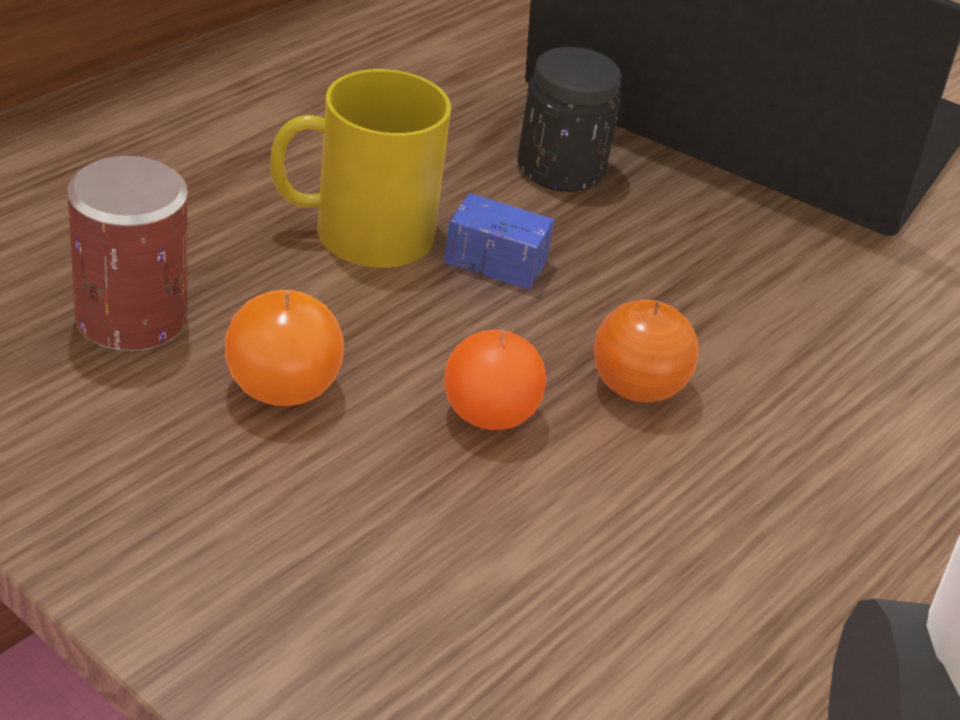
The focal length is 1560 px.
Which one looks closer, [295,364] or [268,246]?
[295,364]

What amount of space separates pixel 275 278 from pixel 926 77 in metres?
0.491

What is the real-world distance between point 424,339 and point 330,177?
13.6cm

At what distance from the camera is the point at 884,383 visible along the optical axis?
1.101 m

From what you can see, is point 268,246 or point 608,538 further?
point 268,246

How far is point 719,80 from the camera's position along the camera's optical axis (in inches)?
48.47

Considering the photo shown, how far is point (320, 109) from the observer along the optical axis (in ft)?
4.219

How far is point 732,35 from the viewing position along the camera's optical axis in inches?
47.10

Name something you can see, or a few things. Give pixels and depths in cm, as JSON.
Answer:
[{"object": "box", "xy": [498, 241], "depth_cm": 111.7}, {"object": "laptop", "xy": [783, 90], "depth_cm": 120.4}]

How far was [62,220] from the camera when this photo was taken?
113.0cm

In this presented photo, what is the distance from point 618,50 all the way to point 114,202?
18.76 inches

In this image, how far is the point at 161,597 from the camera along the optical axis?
2.876 feet

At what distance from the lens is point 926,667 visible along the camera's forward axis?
603mm

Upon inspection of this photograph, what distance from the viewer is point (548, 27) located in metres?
1.291

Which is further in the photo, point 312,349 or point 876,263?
point 876,263

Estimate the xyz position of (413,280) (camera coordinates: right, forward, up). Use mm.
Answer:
(-48, 1126, 57)

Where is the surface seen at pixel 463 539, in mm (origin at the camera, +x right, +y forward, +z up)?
(-10, 938, -108)

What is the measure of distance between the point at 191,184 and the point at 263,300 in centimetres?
23.8
